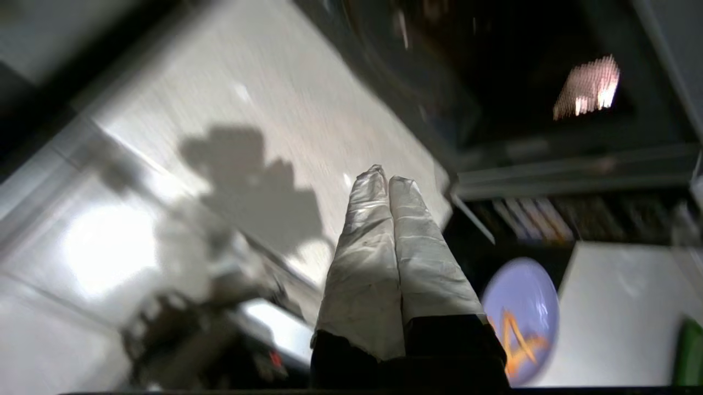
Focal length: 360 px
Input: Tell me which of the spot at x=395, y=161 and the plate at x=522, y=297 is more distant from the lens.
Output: The plate at x=522, y=297.
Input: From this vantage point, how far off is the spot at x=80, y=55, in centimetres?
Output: Roughly 31.6 centimetres.
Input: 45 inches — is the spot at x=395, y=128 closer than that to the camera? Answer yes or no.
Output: Yes.
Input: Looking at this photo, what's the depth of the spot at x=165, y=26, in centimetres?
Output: Roughly 34.6 centimetres.
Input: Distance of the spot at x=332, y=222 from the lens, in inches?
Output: Roughly 16.9 inches.
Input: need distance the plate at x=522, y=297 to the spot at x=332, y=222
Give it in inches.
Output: Roughly 14.2 inches.
